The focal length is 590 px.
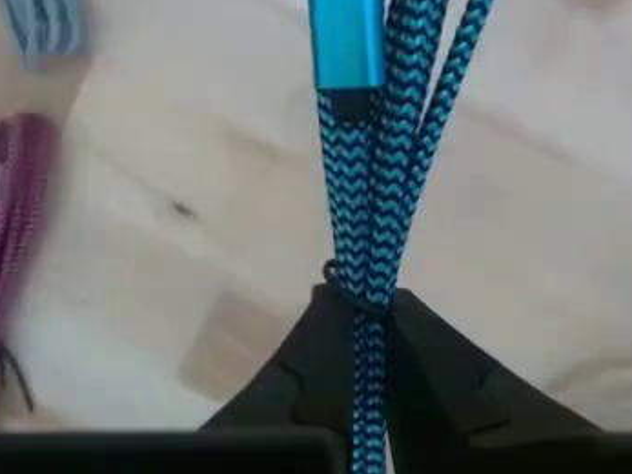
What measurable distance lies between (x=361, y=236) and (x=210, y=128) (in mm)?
122

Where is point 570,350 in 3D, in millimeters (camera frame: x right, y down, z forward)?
(90, 40, 212)

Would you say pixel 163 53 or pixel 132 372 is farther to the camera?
pixel 132 372

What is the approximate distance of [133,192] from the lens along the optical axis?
20.9 centimetres

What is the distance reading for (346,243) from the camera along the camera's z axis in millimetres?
94

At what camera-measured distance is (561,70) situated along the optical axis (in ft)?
0.618

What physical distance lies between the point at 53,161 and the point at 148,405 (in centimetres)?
9.8

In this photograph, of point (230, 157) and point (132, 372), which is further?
point (132, 372)

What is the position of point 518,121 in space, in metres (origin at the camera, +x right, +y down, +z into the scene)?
(0.066, -0.038, 0.193)

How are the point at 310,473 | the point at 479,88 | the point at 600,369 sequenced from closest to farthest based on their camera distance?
the point at 310,473
the point at 479,88
the point at 600,369

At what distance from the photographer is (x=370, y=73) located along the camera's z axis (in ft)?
0.267

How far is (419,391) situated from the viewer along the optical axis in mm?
72

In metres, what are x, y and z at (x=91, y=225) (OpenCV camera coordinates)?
(-0.081, -0.004, 0.213)

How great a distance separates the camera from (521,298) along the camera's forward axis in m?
0.208

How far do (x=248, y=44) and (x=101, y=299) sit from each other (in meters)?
0.107

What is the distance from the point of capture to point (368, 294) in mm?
96

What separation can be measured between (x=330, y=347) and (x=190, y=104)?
0.464 feet

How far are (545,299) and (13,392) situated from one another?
202 mm

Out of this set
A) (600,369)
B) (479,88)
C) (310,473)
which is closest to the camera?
(310,473)

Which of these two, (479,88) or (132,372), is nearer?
(479,88)

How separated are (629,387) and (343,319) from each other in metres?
0.169

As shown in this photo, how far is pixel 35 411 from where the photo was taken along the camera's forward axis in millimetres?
233

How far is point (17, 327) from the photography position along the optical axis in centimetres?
22.5
